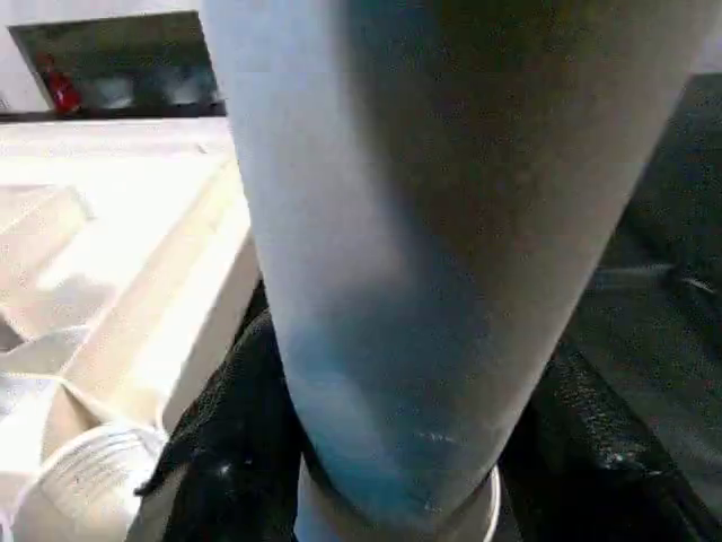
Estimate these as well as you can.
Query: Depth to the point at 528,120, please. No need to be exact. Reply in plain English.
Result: Maybe 38 millimeters.
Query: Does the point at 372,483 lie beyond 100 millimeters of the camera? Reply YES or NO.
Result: NO.
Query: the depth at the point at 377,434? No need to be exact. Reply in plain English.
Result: Approximately 68 millimeters.
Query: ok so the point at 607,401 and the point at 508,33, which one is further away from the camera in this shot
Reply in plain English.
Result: the point at 607,401
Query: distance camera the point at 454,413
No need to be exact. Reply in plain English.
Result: The depth is 64 millimeters.
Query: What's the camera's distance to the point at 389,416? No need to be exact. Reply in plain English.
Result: The depth is 65 millimeters.
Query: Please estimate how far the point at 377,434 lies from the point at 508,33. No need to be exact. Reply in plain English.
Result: Close to 55 millimeters.
